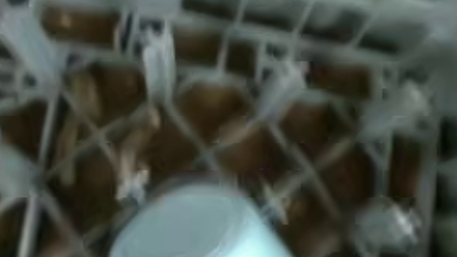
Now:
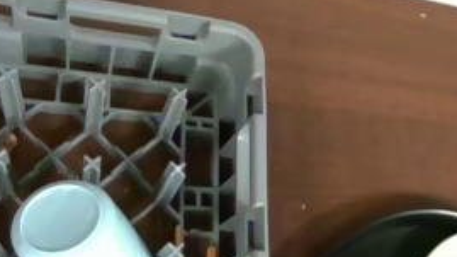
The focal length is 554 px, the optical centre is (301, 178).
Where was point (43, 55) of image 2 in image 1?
[206, 0]
